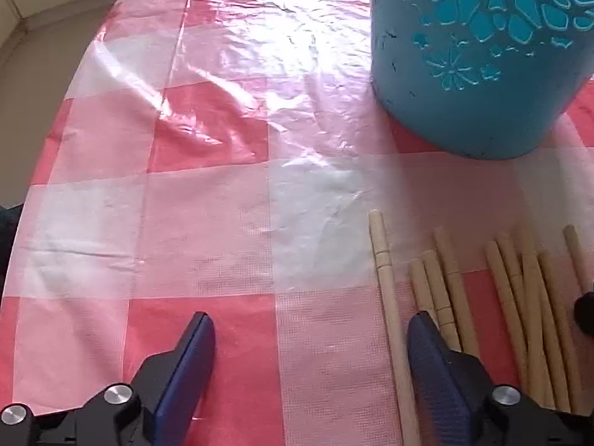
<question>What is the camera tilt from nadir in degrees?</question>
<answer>27°</answer>
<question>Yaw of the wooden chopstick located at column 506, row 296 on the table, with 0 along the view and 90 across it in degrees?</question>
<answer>1°</answer>
